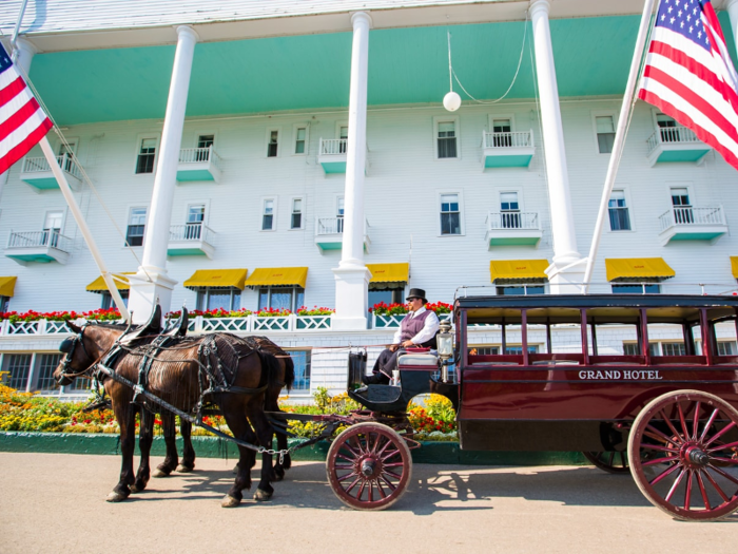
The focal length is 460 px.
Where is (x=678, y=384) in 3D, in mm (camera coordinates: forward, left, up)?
(4977, -3342, -1161)

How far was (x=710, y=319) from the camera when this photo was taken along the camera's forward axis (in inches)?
229

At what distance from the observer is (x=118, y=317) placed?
15203mm

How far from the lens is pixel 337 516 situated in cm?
482

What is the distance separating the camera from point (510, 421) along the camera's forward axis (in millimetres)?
5137

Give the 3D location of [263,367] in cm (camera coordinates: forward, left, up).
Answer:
(579, 133, -114)

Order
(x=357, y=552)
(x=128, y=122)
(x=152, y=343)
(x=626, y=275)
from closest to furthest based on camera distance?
(x=357, y=552)
(x=152, y=343)
(x=626, y=275)
(x=128, y=122)

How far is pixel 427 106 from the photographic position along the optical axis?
20.0 m

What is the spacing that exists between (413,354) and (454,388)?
0.62m

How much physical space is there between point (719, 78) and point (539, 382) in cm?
440

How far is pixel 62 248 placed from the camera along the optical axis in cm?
1991

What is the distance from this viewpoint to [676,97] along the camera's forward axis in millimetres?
6047

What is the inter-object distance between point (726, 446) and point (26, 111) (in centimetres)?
1125

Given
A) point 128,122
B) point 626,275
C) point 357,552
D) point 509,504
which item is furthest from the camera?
point 128,122

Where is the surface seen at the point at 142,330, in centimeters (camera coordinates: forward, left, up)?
(635, 312, -74)

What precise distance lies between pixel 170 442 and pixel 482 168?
1623 centimetres

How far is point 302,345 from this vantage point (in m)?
12.6

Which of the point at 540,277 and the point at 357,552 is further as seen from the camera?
the point at 540,277

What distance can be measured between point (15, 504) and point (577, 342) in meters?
10.9

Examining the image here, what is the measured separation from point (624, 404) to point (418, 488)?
2.67 metres

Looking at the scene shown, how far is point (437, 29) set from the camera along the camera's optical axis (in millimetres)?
16266

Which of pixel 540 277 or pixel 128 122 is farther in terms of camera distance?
pixel 128 122

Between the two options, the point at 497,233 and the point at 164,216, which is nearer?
the point at 164,216
